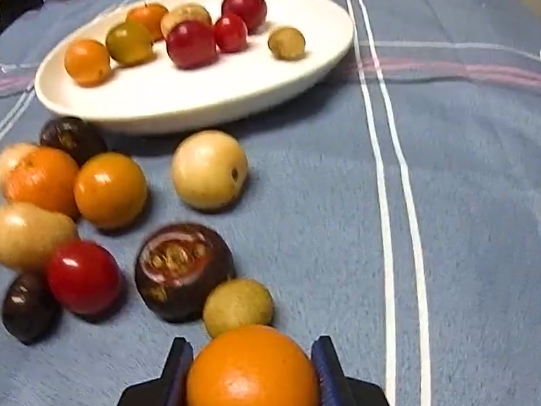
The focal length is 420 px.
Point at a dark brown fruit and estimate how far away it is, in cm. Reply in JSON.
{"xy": [183, 261], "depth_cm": 16.7}
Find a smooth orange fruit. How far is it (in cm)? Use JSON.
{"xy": [251, 390], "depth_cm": 9.6}
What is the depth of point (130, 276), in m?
0.19
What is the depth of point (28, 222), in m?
0.17
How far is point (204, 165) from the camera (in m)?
0.20
